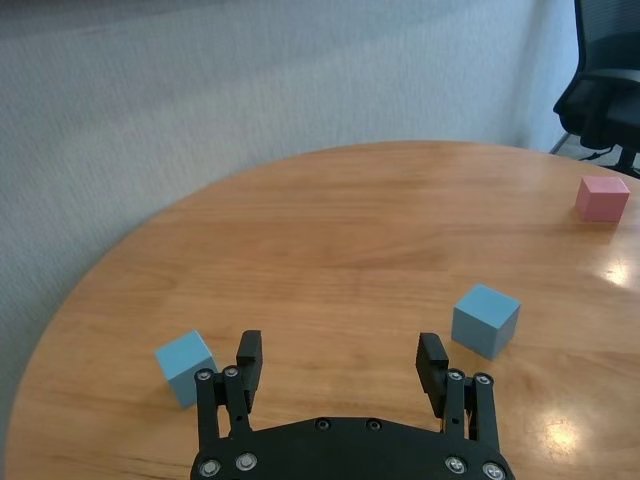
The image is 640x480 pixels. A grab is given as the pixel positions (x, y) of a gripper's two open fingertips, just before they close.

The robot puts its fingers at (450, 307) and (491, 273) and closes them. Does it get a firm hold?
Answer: No

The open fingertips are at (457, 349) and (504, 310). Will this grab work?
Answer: Yes

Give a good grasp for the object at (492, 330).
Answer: [[419, 320], [555, 342]]

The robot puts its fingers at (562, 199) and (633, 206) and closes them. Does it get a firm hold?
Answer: Yes

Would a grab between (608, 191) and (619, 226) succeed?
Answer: Yes

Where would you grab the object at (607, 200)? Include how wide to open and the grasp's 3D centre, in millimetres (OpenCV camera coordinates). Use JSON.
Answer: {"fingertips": [[566, 206], [632, 207]], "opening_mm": 53, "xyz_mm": [264, -35, 363]}

